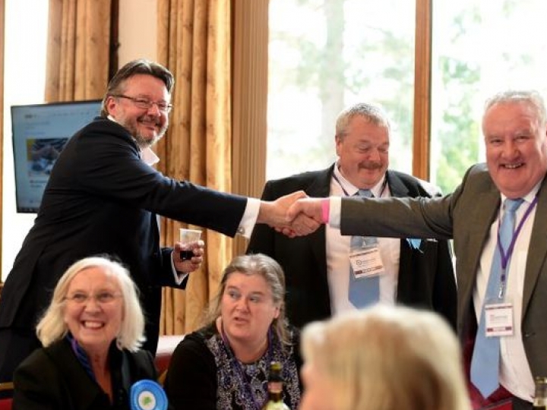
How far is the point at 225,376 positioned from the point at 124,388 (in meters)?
0.39

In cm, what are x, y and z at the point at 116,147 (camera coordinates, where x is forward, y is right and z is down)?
(344, -59, -21)

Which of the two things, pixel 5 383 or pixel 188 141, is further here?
pixel 188 141

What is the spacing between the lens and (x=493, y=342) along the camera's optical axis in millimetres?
2715

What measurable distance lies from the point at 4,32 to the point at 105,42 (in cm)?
160

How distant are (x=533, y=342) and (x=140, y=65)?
1811 mm

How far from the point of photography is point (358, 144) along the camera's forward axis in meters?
3.66

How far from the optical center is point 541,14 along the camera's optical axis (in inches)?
198

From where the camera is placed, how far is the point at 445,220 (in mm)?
3111

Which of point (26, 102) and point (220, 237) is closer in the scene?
point (220, 237)

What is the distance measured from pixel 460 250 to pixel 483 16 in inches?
109

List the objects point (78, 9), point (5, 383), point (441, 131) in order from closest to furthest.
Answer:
point (5, 383) < point (441, 131) < point (78, 9)

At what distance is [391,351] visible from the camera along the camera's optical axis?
1157 millimetres

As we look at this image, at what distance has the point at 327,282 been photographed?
11.9ft

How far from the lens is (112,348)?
2.89 metres

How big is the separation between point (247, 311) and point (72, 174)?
2.74 ft

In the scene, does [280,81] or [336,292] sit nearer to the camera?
[336,292]

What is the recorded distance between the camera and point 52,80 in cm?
704

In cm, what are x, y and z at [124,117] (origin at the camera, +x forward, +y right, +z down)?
(355, -57, -34)

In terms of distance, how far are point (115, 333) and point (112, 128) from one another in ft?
2.98

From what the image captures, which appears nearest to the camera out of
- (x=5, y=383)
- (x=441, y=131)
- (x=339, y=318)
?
(x=339, y=318)

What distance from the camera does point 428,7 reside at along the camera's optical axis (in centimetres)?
542

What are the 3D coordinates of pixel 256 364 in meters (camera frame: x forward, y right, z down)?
(3.15, -0.06, 0.54)
